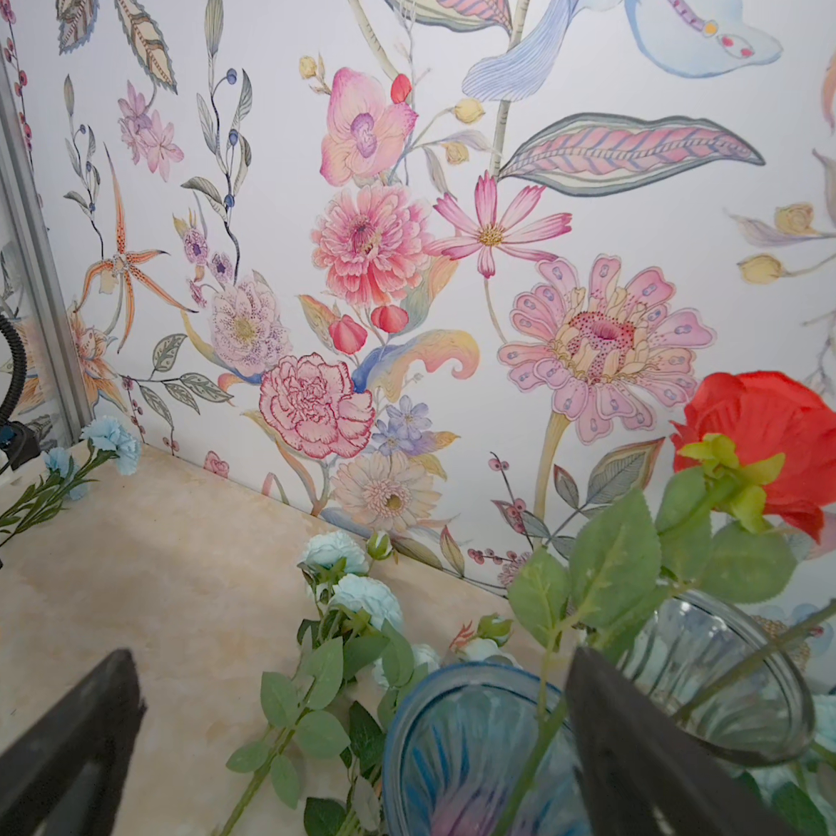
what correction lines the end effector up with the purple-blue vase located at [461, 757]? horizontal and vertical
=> 49 mm right and 139 mm down should do it.
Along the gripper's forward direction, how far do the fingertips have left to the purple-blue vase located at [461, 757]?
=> Estimated 65 mm.
